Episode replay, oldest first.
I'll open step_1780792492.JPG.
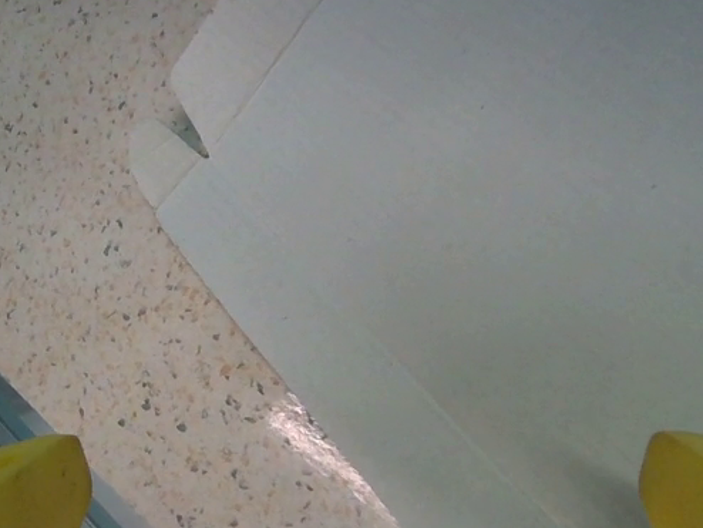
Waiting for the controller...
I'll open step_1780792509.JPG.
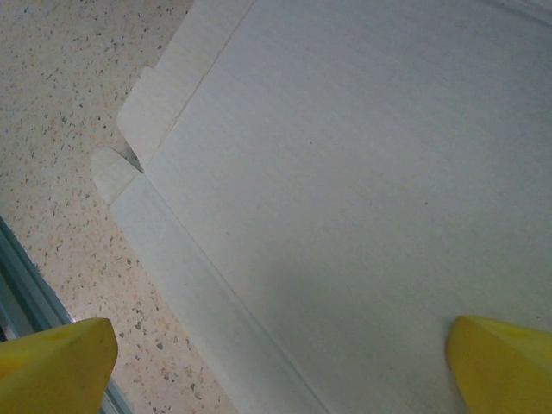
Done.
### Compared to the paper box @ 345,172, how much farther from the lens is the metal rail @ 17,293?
114mm

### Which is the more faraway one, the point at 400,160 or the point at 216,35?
the point at 216,35

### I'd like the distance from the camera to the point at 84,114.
202mm

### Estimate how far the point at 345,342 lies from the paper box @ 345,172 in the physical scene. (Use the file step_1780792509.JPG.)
57mm

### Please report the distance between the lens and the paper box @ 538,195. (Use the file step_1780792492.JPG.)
135mm

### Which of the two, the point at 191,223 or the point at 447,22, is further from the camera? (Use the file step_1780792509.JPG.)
the point at 191,223

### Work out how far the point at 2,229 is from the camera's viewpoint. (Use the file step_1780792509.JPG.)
241mm

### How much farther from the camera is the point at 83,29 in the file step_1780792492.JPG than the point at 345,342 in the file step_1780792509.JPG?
112mm

